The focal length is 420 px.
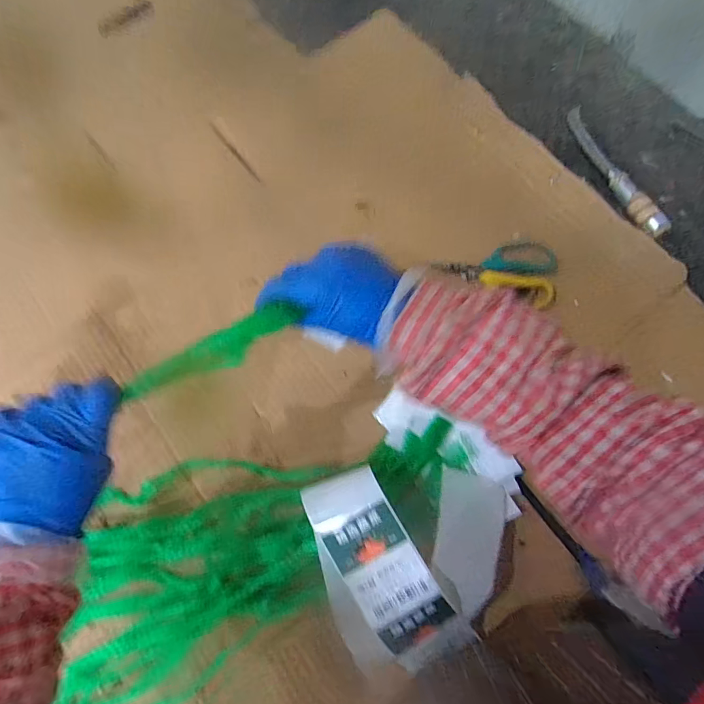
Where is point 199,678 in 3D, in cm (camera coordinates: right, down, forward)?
(-13.6, 29.2, 37.7)

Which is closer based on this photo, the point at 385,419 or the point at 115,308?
the point at 385,419

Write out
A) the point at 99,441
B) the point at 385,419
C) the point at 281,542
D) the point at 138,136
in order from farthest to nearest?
the point at 138,136 → the point at 385,419 → the point at 281,542 → the point at 99,441

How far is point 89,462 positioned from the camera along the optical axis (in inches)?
10.09

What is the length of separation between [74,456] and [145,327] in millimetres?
248

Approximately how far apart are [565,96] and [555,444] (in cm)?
51.4

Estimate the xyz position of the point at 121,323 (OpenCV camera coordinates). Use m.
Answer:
(-0.258, -0.032, 0.473)

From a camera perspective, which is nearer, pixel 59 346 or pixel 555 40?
pixel 59 346

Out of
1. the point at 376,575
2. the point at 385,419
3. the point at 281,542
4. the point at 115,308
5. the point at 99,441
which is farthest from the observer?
the point at 115,308

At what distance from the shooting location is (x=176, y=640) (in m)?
0.383

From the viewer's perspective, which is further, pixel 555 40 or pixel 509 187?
pixel 555 40

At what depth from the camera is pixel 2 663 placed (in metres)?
0.204

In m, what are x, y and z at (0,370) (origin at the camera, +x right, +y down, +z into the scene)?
(-0.383, 0.021, 0.460)

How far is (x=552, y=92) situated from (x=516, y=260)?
0.271 m

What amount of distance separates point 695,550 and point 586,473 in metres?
0.063

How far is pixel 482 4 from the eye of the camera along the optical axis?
61.7 cm

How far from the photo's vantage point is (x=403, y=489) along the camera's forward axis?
0.407 metres

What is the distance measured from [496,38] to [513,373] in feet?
1.838

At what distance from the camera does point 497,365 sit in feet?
0.903

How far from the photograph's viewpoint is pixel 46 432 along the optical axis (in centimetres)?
24.8

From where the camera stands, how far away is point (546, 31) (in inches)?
23.43

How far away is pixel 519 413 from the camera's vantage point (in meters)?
0.273

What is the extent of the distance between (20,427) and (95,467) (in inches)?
1.82
